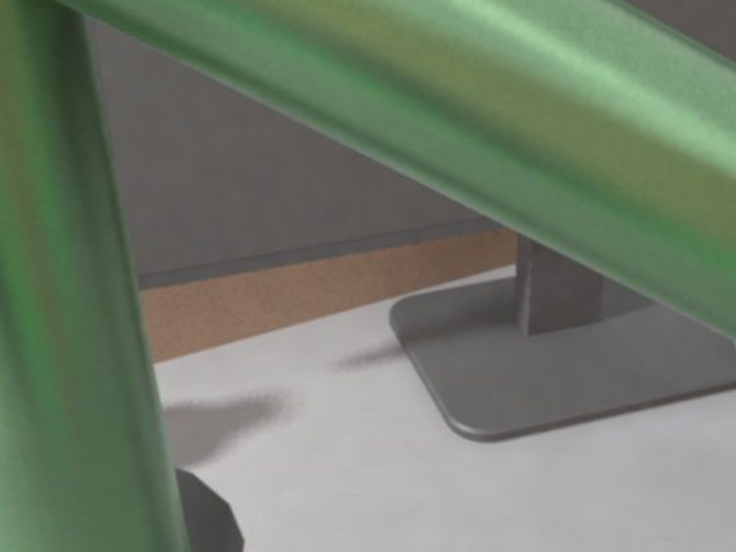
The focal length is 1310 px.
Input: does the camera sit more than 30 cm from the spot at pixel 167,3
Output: Yep
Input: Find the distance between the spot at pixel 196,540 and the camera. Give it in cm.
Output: 55.3
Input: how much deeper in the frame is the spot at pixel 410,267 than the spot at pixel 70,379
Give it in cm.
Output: 51.8
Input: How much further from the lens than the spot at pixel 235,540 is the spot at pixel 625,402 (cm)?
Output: 25.2
